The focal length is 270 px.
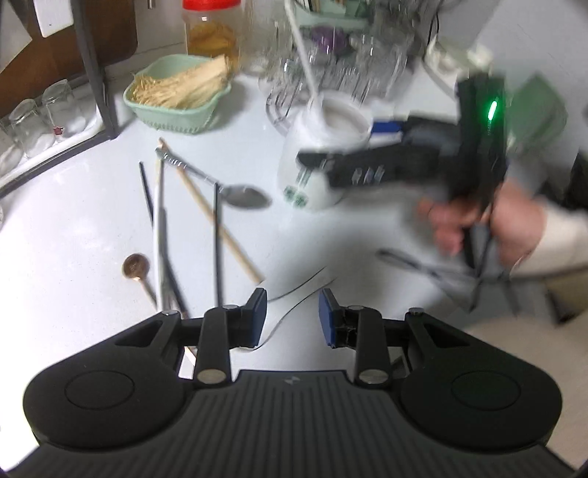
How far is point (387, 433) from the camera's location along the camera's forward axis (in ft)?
0.133

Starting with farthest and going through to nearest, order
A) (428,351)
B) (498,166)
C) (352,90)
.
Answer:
1. (352,90)
2. (498,166)
3. (428,351)

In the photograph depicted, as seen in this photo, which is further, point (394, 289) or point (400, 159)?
point (394, 289)

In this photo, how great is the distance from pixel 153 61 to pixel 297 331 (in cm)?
51.4

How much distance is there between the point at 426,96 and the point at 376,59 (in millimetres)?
103

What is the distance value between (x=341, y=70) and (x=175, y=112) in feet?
0.843

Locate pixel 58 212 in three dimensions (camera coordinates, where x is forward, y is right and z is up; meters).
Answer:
(0.261, -0.307, 0.024)

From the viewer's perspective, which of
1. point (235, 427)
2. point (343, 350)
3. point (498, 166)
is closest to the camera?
point (235, 427)

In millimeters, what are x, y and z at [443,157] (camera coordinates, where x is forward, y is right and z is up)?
(175, 108, 54)

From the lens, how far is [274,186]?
34.5 cm

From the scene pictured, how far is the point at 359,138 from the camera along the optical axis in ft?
0.794

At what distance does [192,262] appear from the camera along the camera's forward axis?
28.0cm

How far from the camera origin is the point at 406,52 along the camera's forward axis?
0.385 metres

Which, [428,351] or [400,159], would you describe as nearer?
[428,351]

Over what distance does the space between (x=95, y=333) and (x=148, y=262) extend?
102 mm

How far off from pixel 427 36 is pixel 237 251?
826 millimetres

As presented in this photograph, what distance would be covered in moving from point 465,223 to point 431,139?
7.3 cm

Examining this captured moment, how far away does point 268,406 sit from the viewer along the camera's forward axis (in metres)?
0.050

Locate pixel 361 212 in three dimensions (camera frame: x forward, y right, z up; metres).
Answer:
(0.356, 0.089, 0.025)

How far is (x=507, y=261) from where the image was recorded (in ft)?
0.641

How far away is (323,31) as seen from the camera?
322 mm

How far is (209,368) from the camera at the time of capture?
0.062 m

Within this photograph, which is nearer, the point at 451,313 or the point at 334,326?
the point at 334,326
